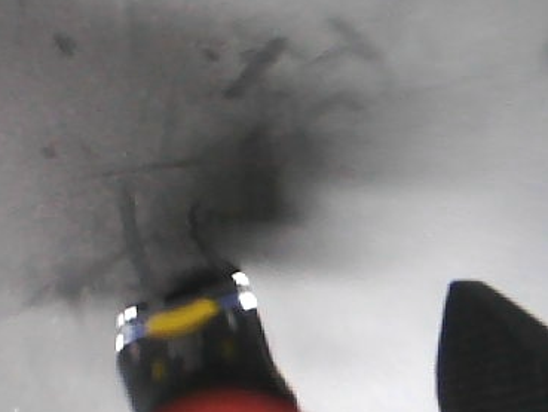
Q: Pixel column 210, row 327 further away than pixel column 367, row 345?
A: no
Q: Pixel column 210, row 327 is how far from pixel column 67, row 304 in cm? Reply in plain English.
A: Just about 4.9 cm.
Q: Based on this photo, what's the distance between pixel column 406, row 264 and pixel column 367, row 345 in cm? Reply in plain English.
A: Just about 2.2 cm.
Q: Judge whether pixel column 446, row 198 lies more than 8 cm away from the camera.
A: yes
Q: 41 cm: is pixel column 95, row 18 farther than that from the camera?
A: no
Q: i need the depth for pixel column 25, row 320
Report lengths in cm. Reply in plain English.
A: Roughly 17.3 cm.
Q: How far does the camera sit from pixel column 406, row 264 in cm? Reply in plain English.
A: I'd say 18.5 cm.
Q: If you stretched a string from pixel column 95, row 18 straight to pixel column 446, row 198, how long would it be in cm? Reply in plain English.
A: Somewhere around 9.5 cm.
